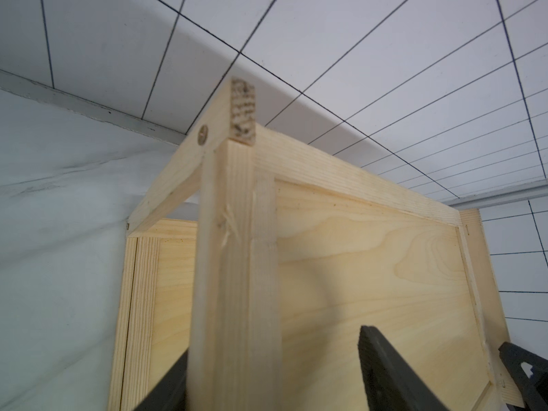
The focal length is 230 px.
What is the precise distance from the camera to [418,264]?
0.530 feet

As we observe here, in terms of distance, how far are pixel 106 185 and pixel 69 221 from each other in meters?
0.043

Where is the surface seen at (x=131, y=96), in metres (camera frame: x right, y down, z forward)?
(-0.150, -0.109, 0.252)

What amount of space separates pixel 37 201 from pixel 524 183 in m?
0.820

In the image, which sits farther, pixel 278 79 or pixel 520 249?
pixel 520 249

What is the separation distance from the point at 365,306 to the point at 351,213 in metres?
0.045

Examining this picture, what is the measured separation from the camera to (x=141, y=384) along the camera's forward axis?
0.660 ft

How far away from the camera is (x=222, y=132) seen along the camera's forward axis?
2.55 inches

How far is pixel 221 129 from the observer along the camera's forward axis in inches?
2.60

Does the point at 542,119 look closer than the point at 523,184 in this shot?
Yes

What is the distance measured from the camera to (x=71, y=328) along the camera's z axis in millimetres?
201

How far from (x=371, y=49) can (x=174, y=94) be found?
0.202 metres

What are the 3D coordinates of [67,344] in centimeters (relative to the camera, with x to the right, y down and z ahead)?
(-17.0, 10.8, 19.8)

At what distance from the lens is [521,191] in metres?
0.503

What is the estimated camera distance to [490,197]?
1.791 feet

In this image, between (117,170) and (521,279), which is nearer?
(117,170)

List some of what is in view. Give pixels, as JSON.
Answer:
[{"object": "wooden bar", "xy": [235, 249]}]

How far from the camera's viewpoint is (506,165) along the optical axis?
42.5 centimetres
